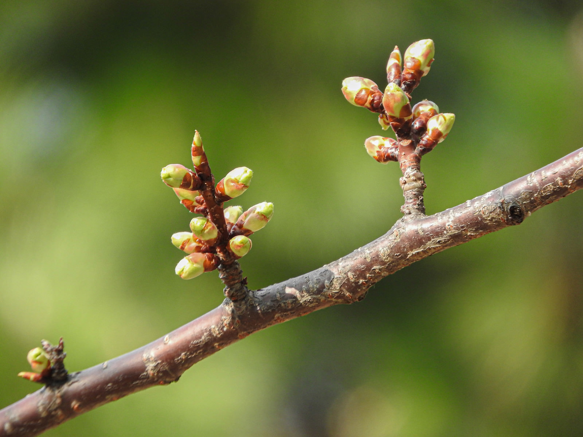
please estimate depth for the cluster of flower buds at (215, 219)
9.5cm.
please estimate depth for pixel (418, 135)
10.7cm.
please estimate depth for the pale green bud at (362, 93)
10.6cm.
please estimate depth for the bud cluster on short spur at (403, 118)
10.4cm.
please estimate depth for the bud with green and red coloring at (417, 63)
10.6cm.
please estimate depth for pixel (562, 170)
8.5cm.
